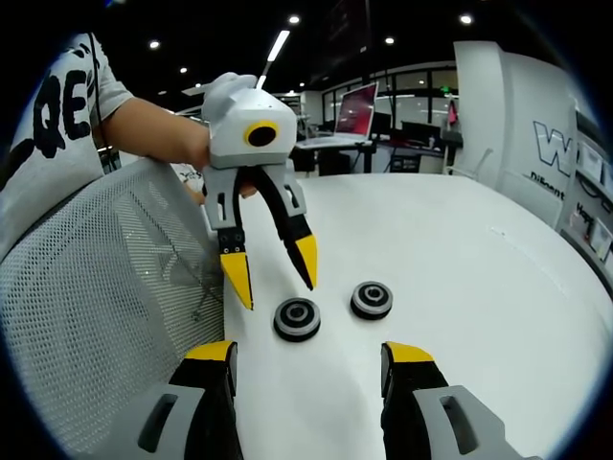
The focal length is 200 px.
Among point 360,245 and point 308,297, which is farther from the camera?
point 360,245

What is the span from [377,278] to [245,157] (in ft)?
0.647

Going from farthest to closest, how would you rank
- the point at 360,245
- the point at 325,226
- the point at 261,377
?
the point at 325,226
the point at 360,245
the point at 261,377

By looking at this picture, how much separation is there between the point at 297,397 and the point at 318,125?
17.379 ft

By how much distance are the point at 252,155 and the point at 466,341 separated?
27.4 cm

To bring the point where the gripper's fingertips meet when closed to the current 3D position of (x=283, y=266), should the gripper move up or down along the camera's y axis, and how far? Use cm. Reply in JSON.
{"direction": "up", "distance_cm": 3.3}

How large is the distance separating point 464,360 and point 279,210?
23.7cm

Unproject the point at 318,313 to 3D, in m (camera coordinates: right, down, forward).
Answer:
(0.009, 0.062, 0.175)

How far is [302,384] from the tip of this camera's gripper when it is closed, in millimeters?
52

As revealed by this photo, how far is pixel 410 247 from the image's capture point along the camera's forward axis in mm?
288

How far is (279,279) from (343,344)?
0.366ft

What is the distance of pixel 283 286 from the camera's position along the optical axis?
0.231 m

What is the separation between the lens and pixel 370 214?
38.6 centimetres

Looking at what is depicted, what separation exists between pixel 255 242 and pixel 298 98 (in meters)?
5.192

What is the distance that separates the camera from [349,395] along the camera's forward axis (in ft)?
0.410

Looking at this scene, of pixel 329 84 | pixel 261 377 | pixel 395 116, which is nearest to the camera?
pixel 261 377

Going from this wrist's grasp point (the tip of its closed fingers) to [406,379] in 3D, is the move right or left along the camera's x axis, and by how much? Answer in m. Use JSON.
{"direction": "right", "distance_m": 0.032}

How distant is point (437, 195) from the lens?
1.688ft

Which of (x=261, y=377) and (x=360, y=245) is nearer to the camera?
(x=261, y=377)

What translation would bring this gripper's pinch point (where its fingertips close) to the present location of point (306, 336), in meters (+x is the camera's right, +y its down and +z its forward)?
(-0.006, 0.018, 0.039)

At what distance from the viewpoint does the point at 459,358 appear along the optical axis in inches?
5.20

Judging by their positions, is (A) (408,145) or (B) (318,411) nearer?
(B) (318,411)

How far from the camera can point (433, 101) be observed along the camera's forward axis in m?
2.178

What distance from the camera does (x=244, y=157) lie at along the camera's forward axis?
0.497 feet

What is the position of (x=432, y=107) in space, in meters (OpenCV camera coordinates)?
(1.986, -2.202, 2.248)

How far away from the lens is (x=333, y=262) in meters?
0.265

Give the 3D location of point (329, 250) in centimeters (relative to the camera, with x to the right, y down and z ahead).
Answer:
(3.0, 0.8, 28.8)
